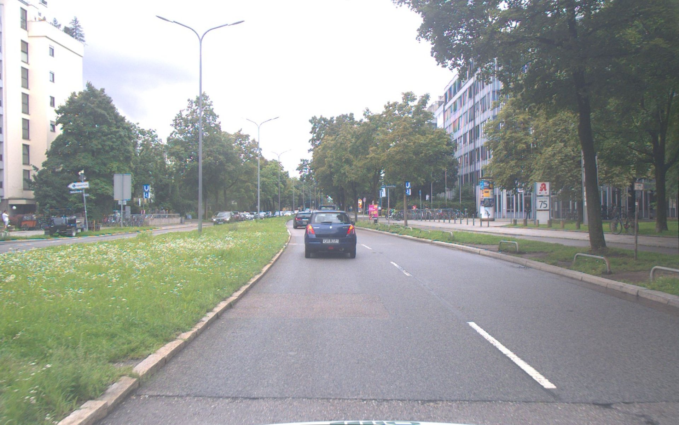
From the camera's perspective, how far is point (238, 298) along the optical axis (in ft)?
31.1

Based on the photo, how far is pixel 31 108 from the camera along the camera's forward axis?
67.1 meters

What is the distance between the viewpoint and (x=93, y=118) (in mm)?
67983

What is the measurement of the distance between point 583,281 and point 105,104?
61384 mm

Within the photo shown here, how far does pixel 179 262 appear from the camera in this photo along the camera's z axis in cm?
1382

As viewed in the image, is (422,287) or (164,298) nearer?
(164,298)

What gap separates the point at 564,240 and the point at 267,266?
1418 centimetres

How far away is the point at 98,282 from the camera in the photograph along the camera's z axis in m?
9.95

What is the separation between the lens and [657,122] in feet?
85.6

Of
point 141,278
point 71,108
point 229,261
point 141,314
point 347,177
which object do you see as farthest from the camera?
point 71,108

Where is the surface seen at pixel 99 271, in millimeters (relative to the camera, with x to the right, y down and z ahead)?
(-4882, 1188, 11343)

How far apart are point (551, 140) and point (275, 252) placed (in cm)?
3427

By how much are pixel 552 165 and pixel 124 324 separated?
142 ft

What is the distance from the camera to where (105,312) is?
23.3 ft

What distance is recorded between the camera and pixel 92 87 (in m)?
63.1

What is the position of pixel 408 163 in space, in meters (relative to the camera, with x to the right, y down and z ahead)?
(4.22, -2.91, 37.92)

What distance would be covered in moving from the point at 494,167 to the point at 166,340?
172 feet

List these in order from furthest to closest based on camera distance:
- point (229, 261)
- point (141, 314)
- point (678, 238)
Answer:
point (678, 238) → point (229, 261) → point (141, 314)

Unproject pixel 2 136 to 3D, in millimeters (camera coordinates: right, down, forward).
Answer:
(-37184, -7533, 61922)

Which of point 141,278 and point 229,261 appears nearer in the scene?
point 141,278

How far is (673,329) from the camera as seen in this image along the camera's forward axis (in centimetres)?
750

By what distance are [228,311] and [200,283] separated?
1.10 m

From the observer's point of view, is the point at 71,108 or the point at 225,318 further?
the point at 71,108
